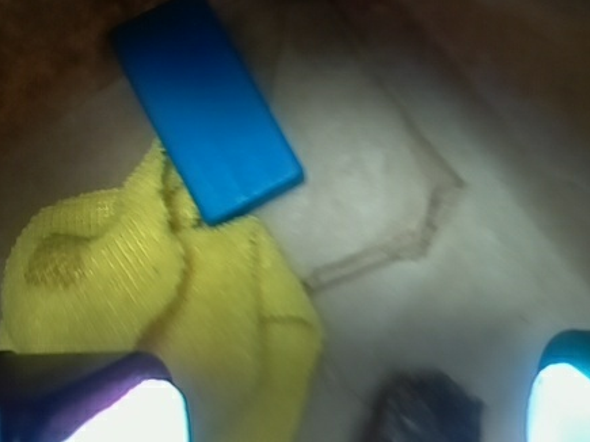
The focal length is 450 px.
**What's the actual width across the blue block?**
Around 29 mm.

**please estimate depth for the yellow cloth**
Around 99 mm.

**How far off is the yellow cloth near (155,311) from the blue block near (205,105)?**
Around 55 mm.

